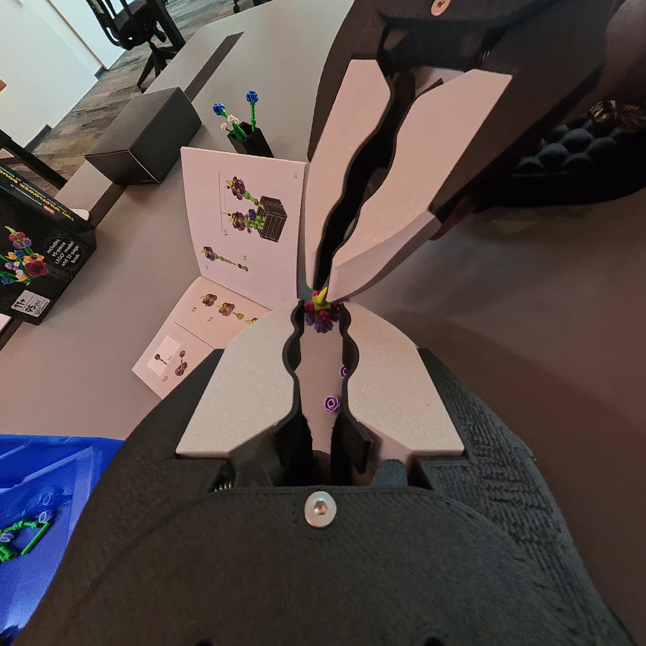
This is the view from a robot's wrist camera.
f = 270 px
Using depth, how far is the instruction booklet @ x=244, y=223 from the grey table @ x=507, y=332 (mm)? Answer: 177 mm or so.
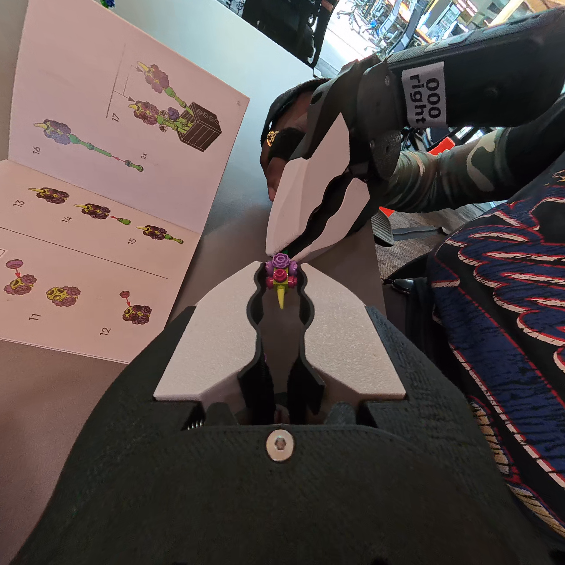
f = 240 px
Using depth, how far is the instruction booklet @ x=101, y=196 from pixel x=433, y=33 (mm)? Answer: 5982 mm or so.
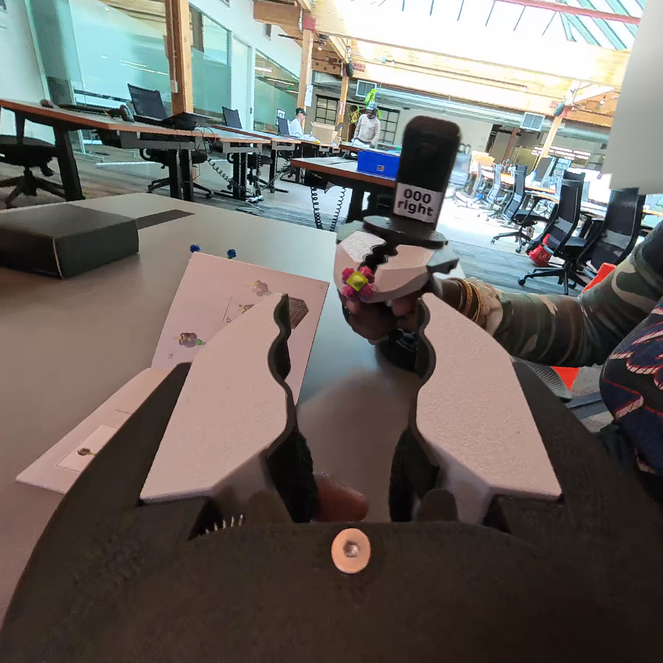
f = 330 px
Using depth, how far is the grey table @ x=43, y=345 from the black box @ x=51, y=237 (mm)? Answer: 143 mm or so.
